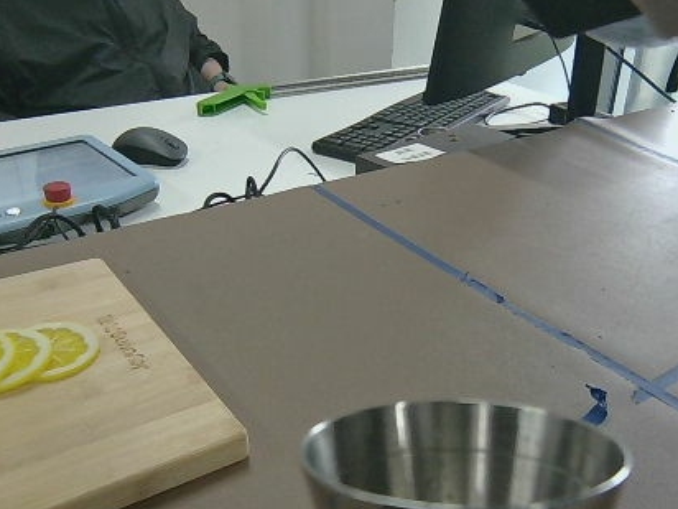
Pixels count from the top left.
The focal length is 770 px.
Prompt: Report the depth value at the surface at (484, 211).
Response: 714 millimetres

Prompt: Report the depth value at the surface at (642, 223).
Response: 700 millimetres

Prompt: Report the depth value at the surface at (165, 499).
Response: 380 millimetres

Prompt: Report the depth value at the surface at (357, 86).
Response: 1501 millimetres

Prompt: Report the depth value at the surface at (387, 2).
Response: 2300 millimetres

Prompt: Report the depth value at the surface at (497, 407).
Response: 170 millimetres

